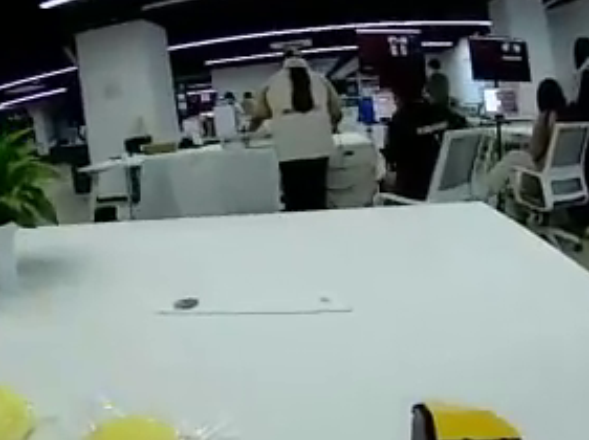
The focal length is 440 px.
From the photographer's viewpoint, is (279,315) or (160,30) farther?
(160,30)

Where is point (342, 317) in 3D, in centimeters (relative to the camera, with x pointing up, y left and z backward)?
(-12.9, -6.9, -58.7)

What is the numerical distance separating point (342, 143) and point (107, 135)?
3.304 m

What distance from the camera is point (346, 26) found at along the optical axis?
213.92 inches

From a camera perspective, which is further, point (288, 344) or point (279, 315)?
point (279, 315)

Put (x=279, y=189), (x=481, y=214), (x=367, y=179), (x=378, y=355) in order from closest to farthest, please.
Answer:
(x=378, y=355) < (x=481, y=214) < (x=279, y=189) < (x=367, y=179)

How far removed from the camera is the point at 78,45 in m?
4.786

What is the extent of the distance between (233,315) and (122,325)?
0.523 feet

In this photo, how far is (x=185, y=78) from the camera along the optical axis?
5.369m

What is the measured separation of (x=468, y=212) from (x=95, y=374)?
2.973ft

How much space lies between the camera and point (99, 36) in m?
4.818

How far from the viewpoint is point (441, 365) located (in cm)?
45.5

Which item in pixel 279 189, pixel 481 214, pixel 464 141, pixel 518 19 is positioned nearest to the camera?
pixel 481 214

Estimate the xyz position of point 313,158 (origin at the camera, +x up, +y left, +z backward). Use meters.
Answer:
(0.392, -0.128, -2.828)

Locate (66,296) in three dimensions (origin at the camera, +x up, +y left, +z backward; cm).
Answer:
(-13.7, 39.0, -68.4)

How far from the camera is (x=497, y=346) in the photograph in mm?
476

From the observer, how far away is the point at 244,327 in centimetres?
57.4

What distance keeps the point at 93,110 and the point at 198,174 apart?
4.446 meters

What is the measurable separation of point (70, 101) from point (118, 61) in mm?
824

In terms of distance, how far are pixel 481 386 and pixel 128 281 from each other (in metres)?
0.607

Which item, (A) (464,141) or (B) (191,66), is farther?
(B) (191,66)

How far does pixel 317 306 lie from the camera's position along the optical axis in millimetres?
623

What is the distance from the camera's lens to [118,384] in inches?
17.20
